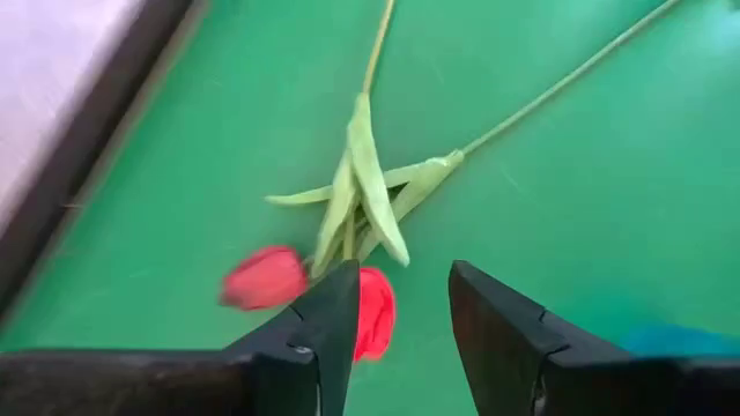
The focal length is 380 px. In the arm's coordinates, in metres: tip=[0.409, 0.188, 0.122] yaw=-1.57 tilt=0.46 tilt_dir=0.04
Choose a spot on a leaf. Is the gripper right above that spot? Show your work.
Leaf: at (361, 142)
Spot straight below the gripper: (394, 264)
Offset right in the picture ~ -0.019 m
Offset up in the picture ~ 0.069 m
Picture right, in the arm's axes = (cos(yaw), sin(yaw)) = (cos(-1.57), sin(-1.57)) = (0.001, -1.000)
Picture up, in the arm's axes = (-sin(yaw), cos(yaw)) = (1.000, 0.001)
Move = offset right * picture right + offset up * picture up = -0.019 * (0.001, -1.000) + 0.069 * (1.000, 0.001) = (0.069, 0.019) m
Goal = tip + move = (0.409, 0.188) + (0.069, 0.019) = (0.478, 0.207) m
Length of the move = sqrt(0.069**2 + 0.019**2) = 0.072 m
Lined up (within 0.02 m)? 0.072 >= 0.02, so no
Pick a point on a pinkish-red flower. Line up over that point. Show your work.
Pinkish-red flower: at (268, 281)
Spot straight below the gripper: (394, 264)
Offset right in the picture ~ -0.068 m
Offset up in the picture ~ -0.008 m
Picture right, in the arm's axes = (cos(yaw), sin(yaw)) = (cos(-1.57), sin(-1.57)) = (0.001, -1.000)
Picture up, in the arm's axes = (-sin(yaw), cos(yaw)) = (1.000, 0.001)
Move = offset right * picture right + offset up * picture up = -0.068 * (0.001, -1.000) + (-0.008) * (1.000, 0.001) = (-0.008, 0.068) m
Goal = tip + move = (0.409, 0.188) + (-0.008, 0.068) = (0.401, 0.256) m
Length of the move = sqrt((-0.008)**2 + 0.068**2) = 0.068 m
Lined up before moving (within 0.02 m)? 0.068 >= 0.02, so no
